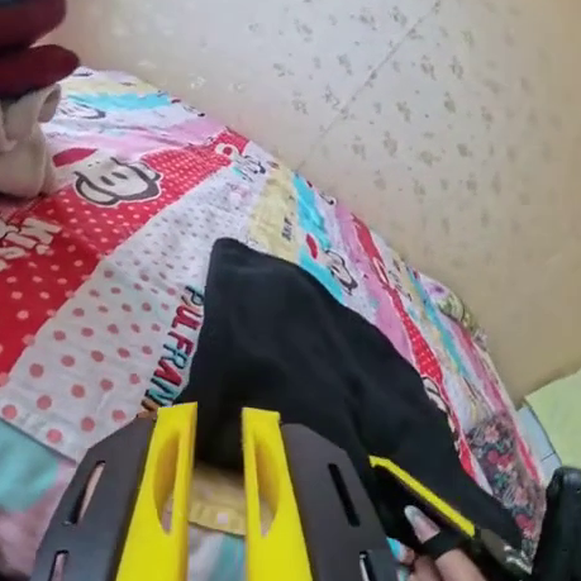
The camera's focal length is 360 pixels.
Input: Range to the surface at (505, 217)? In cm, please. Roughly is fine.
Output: 166 centimeters.
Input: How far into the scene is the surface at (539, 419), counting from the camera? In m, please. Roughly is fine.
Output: 1.91 meters.
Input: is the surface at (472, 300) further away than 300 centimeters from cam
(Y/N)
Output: N.
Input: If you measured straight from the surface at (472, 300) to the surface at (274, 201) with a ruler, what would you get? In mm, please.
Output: 1391 millimeters.
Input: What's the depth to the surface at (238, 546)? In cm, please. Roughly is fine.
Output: 17 centimeters.
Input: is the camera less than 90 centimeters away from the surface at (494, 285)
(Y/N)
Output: N.
